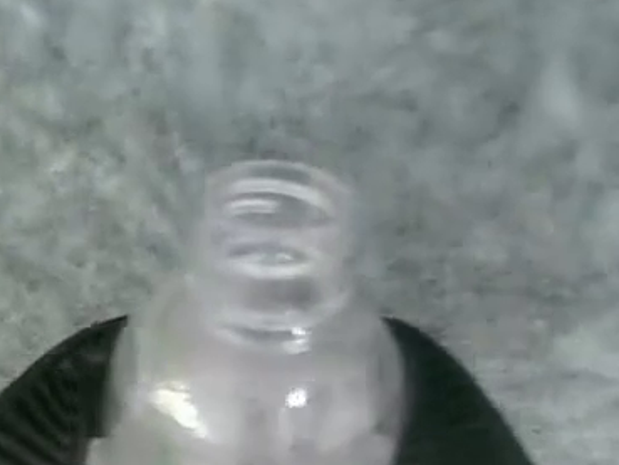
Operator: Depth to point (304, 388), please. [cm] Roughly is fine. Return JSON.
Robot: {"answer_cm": 12}
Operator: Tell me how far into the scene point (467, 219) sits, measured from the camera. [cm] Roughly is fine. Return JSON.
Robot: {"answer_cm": 12}
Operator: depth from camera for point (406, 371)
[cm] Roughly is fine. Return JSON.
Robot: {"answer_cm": 11}
